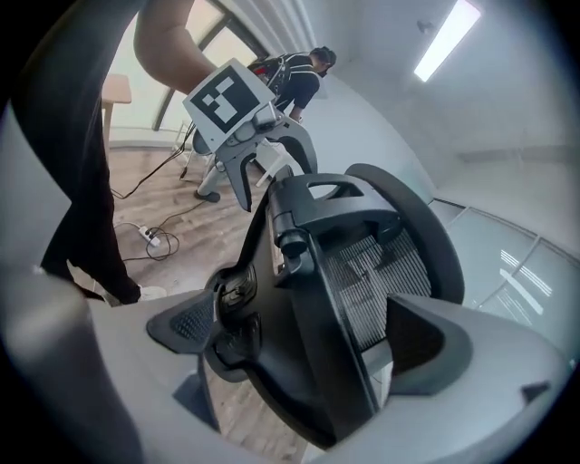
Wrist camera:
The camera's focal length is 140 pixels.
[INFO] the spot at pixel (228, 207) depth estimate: 1.46 m
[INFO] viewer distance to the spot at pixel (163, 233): 0.82 m
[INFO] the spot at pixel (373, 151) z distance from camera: 1.89 m
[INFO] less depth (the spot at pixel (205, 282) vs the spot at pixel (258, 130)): the spot at pixel (258, 130)
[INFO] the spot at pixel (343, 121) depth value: 1.89 m
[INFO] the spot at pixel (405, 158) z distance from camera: 1.71 m
